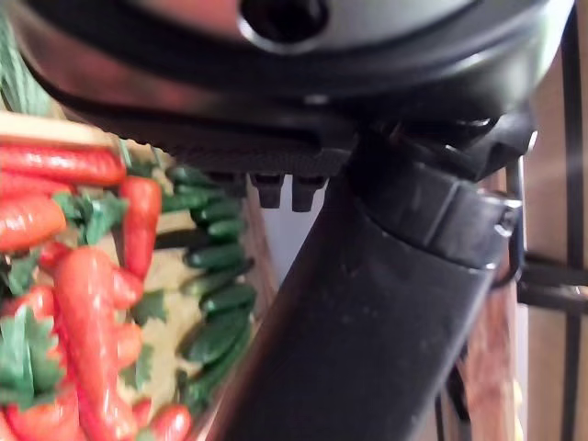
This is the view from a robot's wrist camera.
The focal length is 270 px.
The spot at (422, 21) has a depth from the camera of 1.4 inches.
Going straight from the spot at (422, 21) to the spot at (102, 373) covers 12.9 inches.
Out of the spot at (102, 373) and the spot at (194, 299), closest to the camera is the spot at (102, 373).
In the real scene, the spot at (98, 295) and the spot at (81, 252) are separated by 1.7 inches, point to point.
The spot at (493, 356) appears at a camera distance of 15.3 inches.
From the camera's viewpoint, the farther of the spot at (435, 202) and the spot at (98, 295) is the spot at (98, 295).
